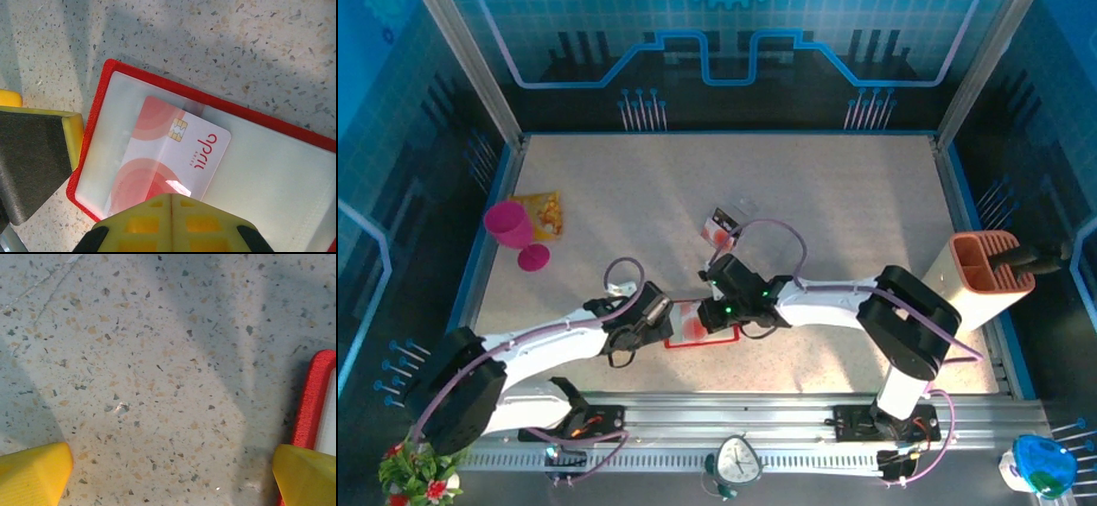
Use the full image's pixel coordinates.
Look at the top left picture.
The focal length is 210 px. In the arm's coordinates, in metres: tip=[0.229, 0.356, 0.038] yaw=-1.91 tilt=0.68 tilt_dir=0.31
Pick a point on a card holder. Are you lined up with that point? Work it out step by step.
Card holder: at (157, 79)
Going straight down, the gripper lands at: (186, 195)
Gap right in the picture ≈ -0.018 m
Gap up in the picture ≈ 0.066 m
Picture right, in the arm's axes = (cos(yaw), sin(yaw)) = (cos(-1.91), sin(-1.91)) = (-0.333, -0.943)
Picture up, in the arm's axes = (-sin(yaw), cos(yaw)) = (0.943, -0.333)
Move = gap right × picture right + gap up × picture up = -0.018 × (-0.333, -0.943) + 0.066 × (0.943, -0.333) = (0.068, -0.005) m
Goal = tip + move = (0.229, 0.356) + (0.068, -0.005) = (0.297, 0.351) m
Length of the move = √(0.068² + (-0.005)²) = 0.068 m
Lined up (within 0.02 m)? 0.068 ≥ 0.02, so no
